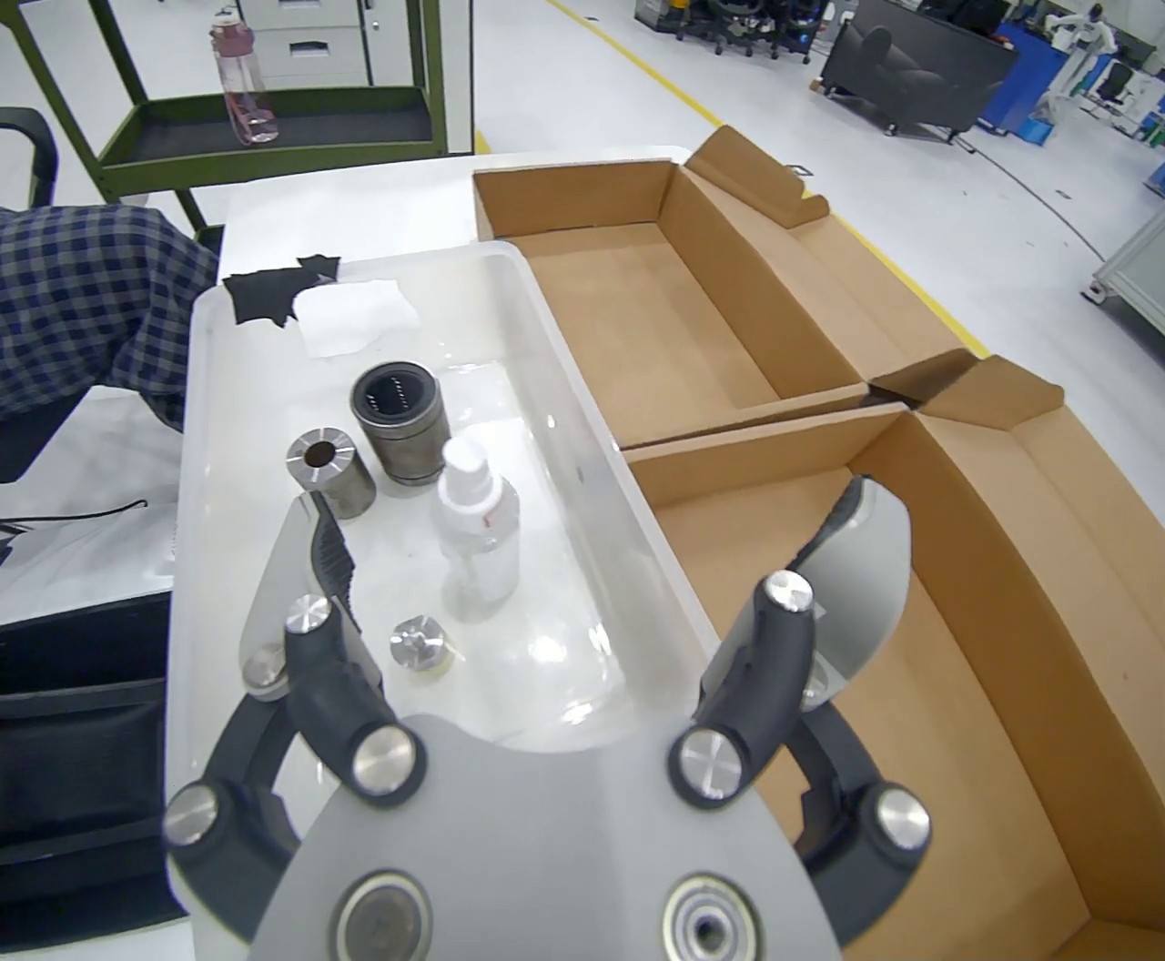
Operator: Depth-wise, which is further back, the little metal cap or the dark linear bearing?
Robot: dark linear bearing
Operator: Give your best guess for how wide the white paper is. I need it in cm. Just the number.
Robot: 4.6
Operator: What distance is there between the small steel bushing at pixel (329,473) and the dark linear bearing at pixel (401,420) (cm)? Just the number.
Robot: 5.1
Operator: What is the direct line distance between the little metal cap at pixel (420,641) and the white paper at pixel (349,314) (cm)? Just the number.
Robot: 21.3
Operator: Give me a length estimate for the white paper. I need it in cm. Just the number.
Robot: 7.1
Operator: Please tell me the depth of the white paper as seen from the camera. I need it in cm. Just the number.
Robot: 28.4
